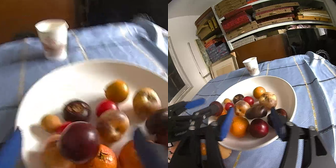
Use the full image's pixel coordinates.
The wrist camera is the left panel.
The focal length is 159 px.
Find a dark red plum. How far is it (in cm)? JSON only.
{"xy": [79, 141], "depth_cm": 13.6}
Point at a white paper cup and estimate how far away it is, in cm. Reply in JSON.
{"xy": [52, 38], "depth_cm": 34.3}
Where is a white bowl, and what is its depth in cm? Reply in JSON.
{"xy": [53, 82], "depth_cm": 26.8}
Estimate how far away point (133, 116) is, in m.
0.234
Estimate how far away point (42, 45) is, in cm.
36.5
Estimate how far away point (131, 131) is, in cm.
21.5
